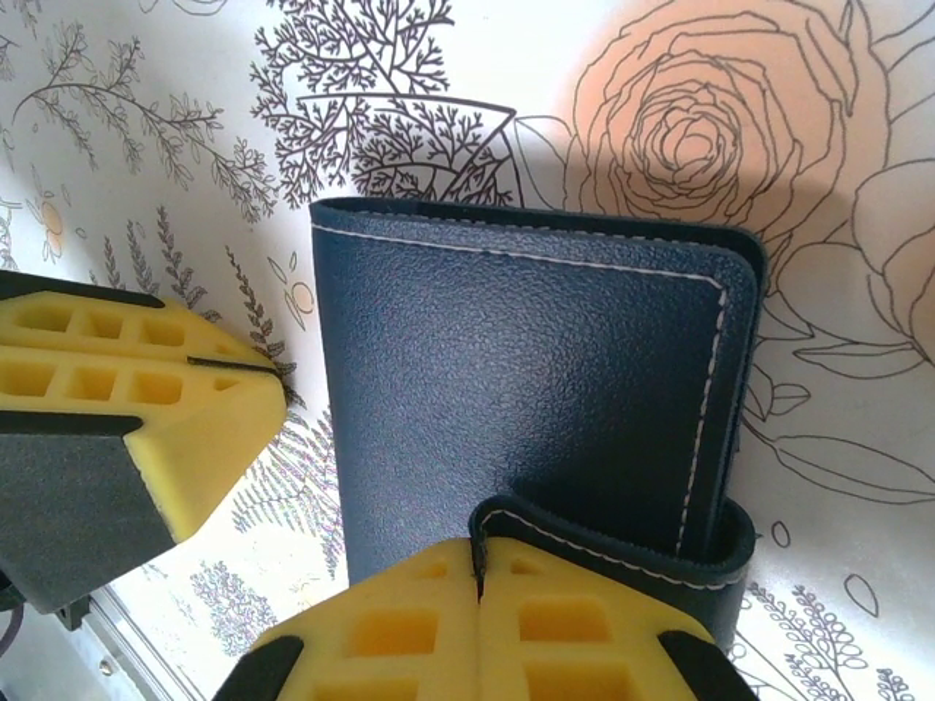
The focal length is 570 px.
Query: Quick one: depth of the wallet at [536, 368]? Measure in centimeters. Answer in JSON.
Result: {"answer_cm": 8.3}
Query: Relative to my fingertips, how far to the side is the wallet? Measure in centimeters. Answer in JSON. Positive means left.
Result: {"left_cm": -0.8}
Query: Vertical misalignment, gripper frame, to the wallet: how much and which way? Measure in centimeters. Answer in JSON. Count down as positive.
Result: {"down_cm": -3.4}
